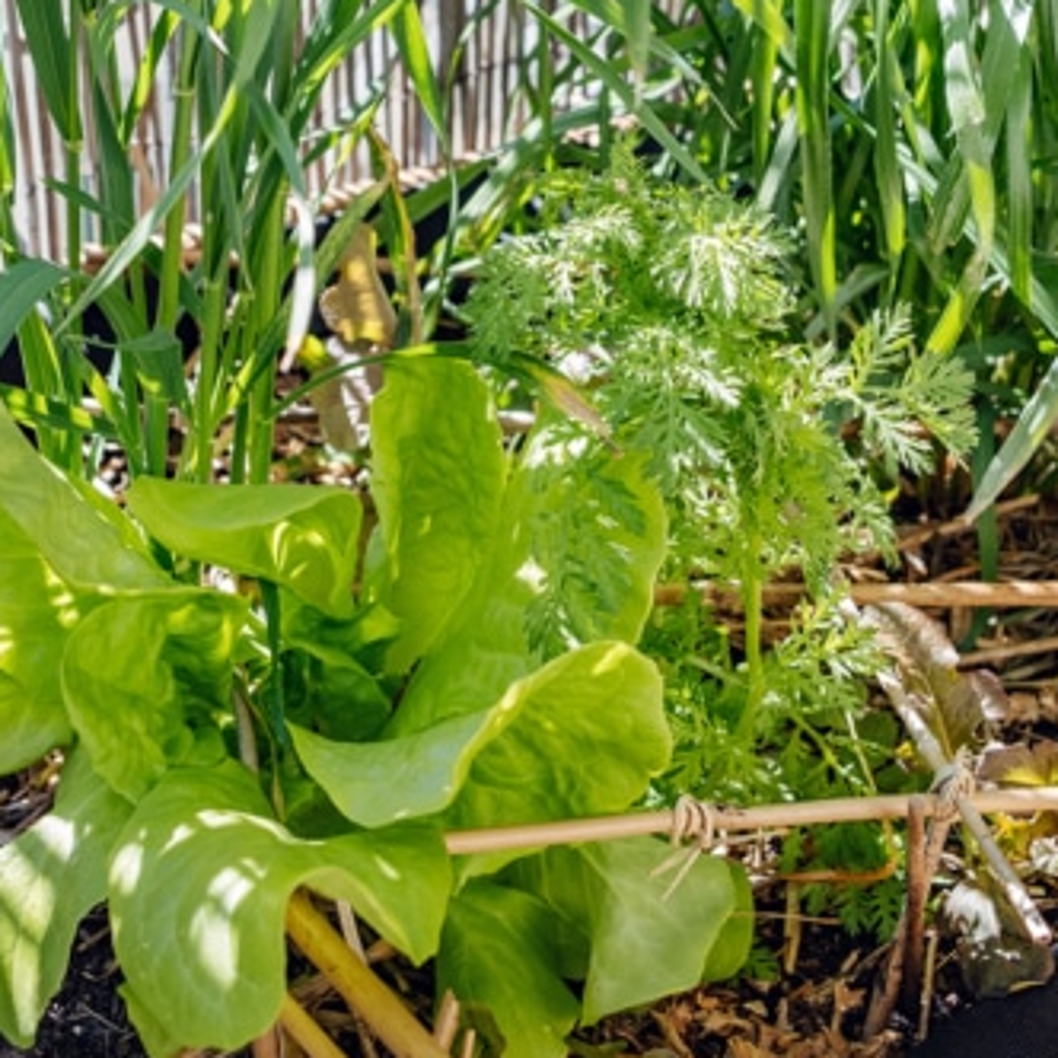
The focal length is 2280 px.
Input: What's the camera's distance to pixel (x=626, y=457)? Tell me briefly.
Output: Looks like 0.760 m.
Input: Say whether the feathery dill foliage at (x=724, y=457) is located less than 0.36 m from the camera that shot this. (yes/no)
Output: no
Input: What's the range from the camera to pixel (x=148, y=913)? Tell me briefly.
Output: It's 0.714 m away.
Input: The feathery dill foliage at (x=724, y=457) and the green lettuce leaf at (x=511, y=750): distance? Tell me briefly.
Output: Roughly 0.123 m in a straight line.
